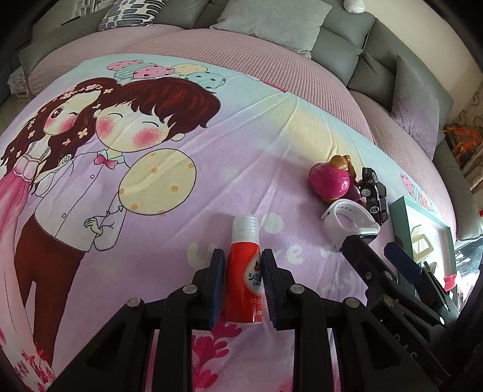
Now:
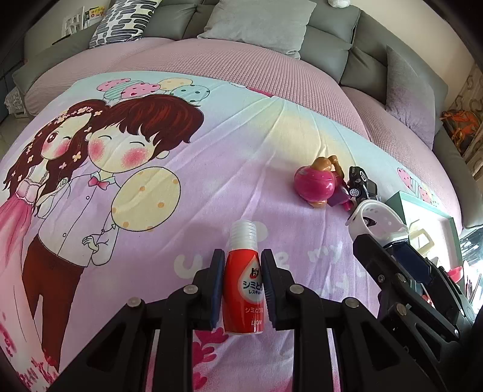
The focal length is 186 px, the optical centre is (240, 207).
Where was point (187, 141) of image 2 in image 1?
[204, 125]
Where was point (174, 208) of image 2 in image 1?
[188, 193]
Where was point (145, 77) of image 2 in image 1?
[158, 61]
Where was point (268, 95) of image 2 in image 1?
[282, 90]
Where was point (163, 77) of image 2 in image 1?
[177, 62]
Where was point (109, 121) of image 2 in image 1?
[120, 99]
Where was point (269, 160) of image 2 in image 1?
[285, 154]
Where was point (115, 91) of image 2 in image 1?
[127, 71]
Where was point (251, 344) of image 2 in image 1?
[264, 338]
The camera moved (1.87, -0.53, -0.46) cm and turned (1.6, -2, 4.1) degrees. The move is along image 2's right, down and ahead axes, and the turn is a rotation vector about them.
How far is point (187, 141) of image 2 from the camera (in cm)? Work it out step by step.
Same point in image 1: (204, 125)
Lens distortion: too large to triangulate
Depth by eye: about 17.8 cm
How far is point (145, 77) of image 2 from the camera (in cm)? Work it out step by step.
Same point in image 1: (158, 61)
Lens distortion: too large to triangulate
Depth by eye: about 24.3 cm
